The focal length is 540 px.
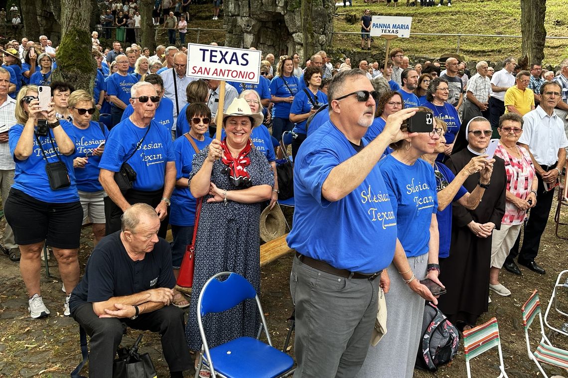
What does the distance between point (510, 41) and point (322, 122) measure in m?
23.3

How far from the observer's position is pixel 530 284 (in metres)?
6.23

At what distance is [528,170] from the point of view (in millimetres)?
5531

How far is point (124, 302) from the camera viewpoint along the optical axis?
356 cm

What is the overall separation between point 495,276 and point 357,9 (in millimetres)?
30794

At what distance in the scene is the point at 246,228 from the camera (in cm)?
397

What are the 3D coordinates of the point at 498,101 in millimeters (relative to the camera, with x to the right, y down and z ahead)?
(4630, -1887, 11555)

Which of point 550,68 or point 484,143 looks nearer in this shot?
point 484,143

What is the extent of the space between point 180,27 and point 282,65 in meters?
19.5

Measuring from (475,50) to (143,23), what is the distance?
47.7ft

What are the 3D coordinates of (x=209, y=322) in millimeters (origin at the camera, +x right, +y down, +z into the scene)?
(-538, 961, 3844)

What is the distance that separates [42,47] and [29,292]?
11.9 meters

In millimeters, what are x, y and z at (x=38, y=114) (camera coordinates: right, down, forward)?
(-2072, -624, 4512)

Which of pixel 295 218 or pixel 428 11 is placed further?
pixel 428 11

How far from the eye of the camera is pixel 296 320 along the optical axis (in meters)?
2.92

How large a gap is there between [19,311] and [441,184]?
3.91 m

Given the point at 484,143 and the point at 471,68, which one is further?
the point at 471,68

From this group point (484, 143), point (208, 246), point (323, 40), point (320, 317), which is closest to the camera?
point (320, 317)

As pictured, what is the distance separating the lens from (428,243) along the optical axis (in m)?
3.62

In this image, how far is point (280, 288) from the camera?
5676 millimetres

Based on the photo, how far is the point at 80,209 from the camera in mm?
4770

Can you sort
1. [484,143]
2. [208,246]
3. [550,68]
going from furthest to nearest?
[550,68]
[484,143]
[208,246]

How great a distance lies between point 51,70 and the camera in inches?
378
